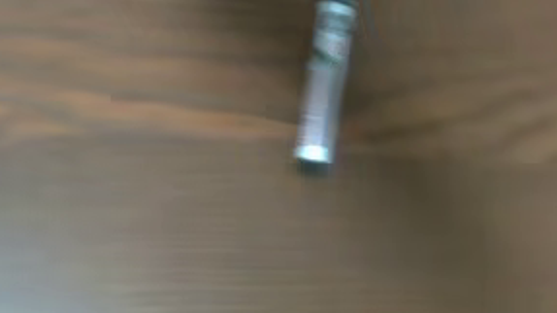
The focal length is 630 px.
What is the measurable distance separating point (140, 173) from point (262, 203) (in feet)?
0.230

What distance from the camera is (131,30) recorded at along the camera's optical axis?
34.2cm

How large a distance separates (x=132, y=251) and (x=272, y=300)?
0.082 m

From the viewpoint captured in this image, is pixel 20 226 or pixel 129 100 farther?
pixel 129 100

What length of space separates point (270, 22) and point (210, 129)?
2.88 inches

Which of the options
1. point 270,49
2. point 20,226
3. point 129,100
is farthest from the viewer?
point 270,49

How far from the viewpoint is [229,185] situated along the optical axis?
35.1 cm

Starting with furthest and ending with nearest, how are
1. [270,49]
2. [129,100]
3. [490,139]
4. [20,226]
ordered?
[490,139] > [270,49] > [129,100] > [20,226]

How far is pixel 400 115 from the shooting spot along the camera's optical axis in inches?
15.18

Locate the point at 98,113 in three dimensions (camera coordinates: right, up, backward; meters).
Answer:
(-0.098, 0.023, -0.333)

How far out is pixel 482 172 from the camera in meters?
0.398

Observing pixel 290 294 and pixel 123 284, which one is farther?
pixel 290 294

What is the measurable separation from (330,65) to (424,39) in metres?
0.072

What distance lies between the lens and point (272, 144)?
1.182 feet

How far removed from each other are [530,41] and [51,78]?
30.0 cm

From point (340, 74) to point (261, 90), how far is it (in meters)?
0.048

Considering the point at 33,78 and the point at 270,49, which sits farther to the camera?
the point at 270,49

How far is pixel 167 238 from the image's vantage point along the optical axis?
33.8 centimetres

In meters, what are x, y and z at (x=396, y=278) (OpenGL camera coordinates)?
(0.068, -0.071, -0.375)

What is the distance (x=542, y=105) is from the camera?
1.362 feet

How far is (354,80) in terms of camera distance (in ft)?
1.242

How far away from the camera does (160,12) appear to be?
1.142 feet

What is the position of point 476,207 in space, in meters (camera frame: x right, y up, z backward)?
(0.119, -0.030, -0.394)
